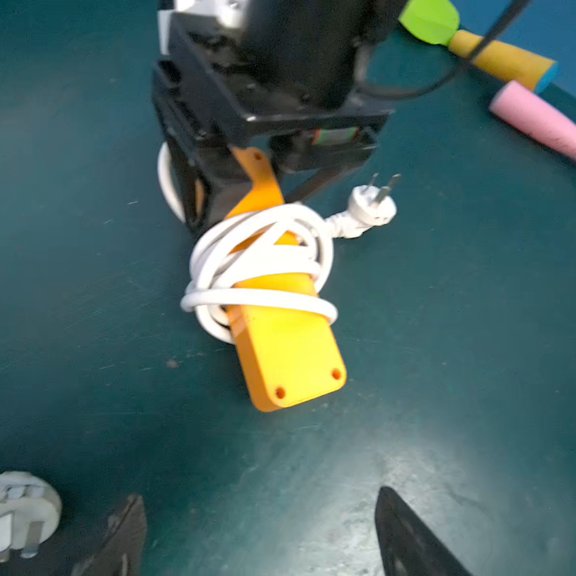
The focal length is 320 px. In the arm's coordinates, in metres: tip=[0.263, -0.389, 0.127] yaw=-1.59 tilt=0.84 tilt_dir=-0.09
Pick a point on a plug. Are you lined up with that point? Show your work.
Plug: pixel (370, 209)
Going straight down, the gripper lands at: (243, 467)
Gap right in the image ≈ 0.088 m
Gap up in the image ≈ 0.158 m
Image right, in the arm's axes = (cos(yaw), sin(yaw)) = (cos(-1.59), sin(-1.59)) = (-0.019, -1.000)
Image up, in the arm's axes = (-sin(yaw), cos(yaw)) = (1.000, -0.019)
Move = gap right × image right + gap up × image up = 0.088 × (-0.019, -1.000) + 0.158 × (1.000, -0.019) = (0.156, -0.091) m
Target = tip + move = (0.263, -0.389) + (0.156, -0.091) = (0.419, -0.480) m
Length of the move = √(0.156² + (-0.091)²) = 0.181 m
Lined up (within 0.02 m)? 0.181 ≥ 0.02, so no
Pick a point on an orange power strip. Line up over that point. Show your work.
Orange power strip: pixel (288, 349)
Going straight down, the gripper lands at: (243, 467)
Gap right in the image ≈ 0.022 m
Gap up in the image ≈ 0.056 m
Image right, in the arm's axes = (cos(yaw), sin(yaw)) = (cos(-1.59), sin(-1.59)) = (-0.019, -1.000)
Image up, in the arm's axes = (-sin(yaw), cos(yaw)) = (1.000, -0.019)
Move = gap right × image right + gap up × image up = 0.022 × (-0.019, -1.000) + 0.056 × (1.000, -0.019) = (0.056, -0.023) m
Target = tip + move = (0.263, -0.389) + (0.056, -0.023) = (0.319, -0.412) m
Length of the move = √(0.056² + (-0.023)²) = 0.061 m
Lined up before the move (within 0.02 m)? 0.061 ≥ 0.02, so no
